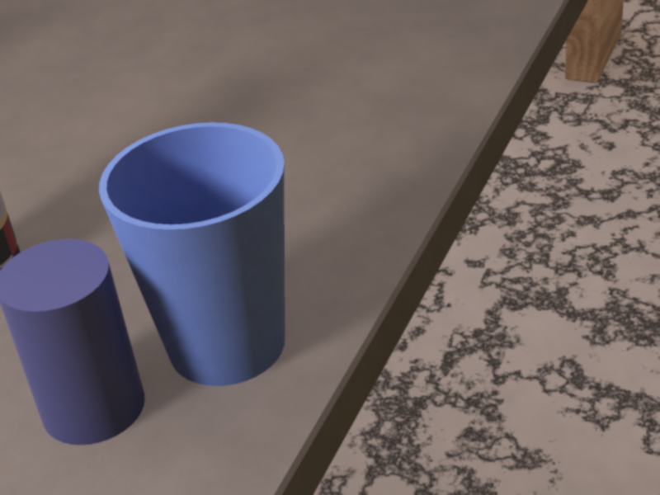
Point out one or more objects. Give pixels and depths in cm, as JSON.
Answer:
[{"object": "cup", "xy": [210, 262], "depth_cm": 47.2}]

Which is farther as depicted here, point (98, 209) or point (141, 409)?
point (98, 209)

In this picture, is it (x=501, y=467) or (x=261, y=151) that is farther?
(x=501, y=467)

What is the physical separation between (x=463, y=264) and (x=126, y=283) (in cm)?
108.5

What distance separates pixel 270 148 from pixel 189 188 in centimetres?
5.1

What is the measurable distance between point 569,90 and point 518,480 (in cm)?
82.7

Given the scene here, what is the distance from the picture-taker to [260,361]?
52.3cm

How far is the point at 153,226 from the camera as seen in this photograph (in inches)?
18.15

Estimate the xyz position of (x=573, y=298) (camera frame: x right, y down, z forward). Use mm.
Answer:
(314, 65, 1560)

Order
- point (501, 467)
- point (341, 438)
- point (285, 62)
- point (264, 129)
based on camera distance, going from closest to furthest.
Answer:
point (341, 438) → point (264, 129) → point (285, 62) → point (501, 467)

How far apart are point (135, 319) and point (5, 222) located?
0.081 metres

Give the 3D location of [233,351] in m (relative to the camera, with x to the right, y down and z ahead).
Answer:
(-0.041, 0.044, 0.510)

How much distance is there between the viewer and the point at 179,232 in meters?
0.459

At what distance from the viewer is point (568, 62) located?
1.959 m

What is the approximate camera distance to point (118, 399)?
1.637 feet

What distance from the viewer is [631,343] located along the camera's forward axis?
148.4 centimetres

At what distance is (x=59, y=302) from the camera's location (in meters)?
0.463

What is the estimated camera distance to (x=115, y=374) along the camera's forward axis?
0.492 metres
